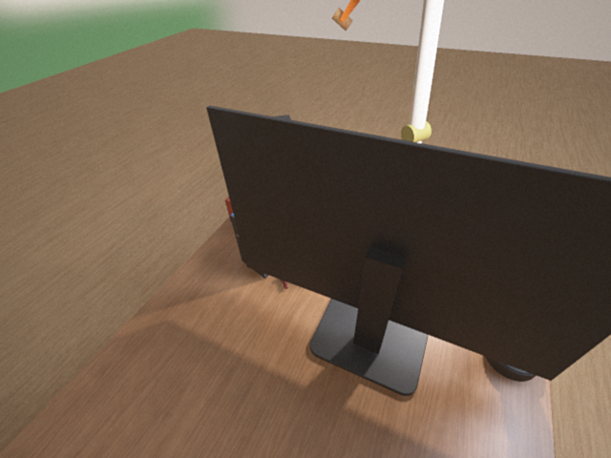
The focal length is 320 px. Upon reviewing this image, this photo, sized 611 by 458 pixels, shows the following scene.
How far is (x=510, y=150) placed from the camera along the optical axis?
233.2 cm

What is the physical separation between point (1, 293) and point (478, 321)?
6.752 feet

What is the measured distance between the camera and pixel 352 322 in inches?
27.10

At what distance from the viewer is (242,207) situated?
0.56 metres

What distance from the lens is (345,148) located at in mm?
393

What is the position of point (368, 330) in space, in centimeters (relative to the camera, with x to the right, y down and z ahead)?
(11.9, 19.1, 59.3)

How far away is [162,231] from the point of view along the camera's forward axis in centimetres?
182.7

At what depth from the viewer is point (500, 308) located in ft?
1.48

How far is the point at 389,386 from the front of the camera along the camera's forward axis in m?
0.59

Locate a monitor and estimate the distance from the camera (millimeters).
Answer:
[435,216], 399 millimeters

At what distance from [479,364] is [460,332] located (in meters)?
0.16

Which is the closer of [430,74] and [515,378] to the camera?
[515,378]

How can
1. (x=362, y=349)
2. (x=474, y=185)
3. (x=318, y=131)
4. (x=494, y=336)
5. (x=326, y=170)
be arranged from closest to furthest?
(x=474, y=185) < (x=318, y=131) < (x=326, y=170) < (x=494, y=336) < (x=362, y=349)

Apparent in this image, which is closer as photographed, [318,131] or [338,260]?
[318,131]

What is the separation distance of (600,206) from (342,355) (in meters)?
0.48

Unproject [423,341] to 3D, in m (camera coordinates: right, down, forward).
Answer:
(0.244, 0.232, 0.651)

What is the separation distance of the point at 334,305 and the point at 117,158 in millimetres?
2407

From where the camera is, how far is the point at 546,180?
12.44 inches
